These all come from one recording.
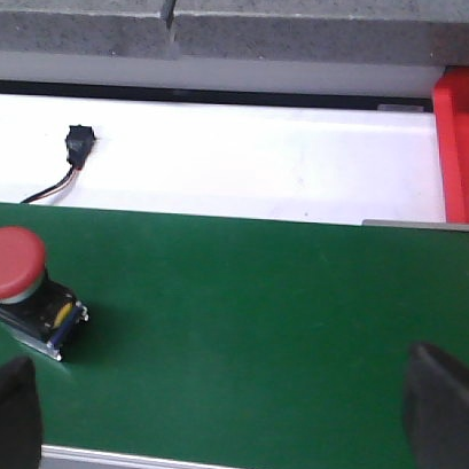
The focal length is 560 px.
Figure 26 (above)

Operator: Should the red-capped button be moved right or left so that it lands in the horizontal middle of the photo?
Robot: right
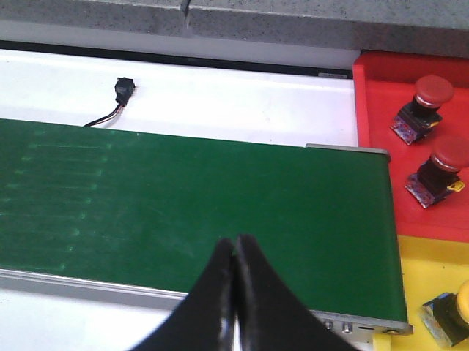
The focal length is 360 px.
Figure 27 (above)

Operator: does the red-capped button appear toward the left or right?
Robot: right
